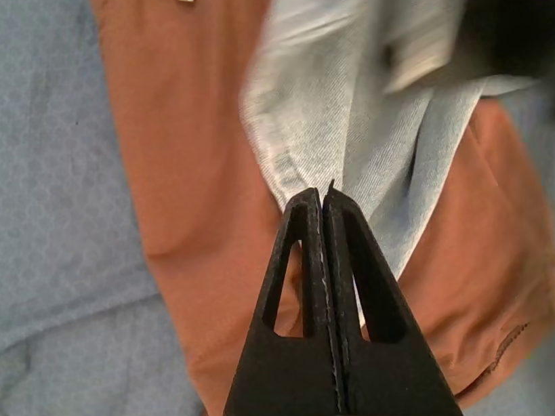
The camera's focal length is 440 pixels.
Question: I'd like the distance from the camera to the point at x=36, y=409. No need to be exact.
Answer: 0.24 metres

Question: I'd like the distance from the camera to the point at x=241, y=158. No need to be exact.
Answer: 0.23 metres

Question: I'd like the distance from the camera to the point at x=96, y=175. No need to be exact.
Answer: 0.24 metres

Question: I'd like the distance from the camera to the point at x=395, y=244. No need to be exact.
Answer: 0.20 metres

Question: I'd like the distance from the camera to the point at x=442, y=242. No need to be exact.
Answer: 0.23 metres

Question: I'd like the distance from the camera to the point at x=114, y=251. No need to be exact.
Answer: 0.24 metres

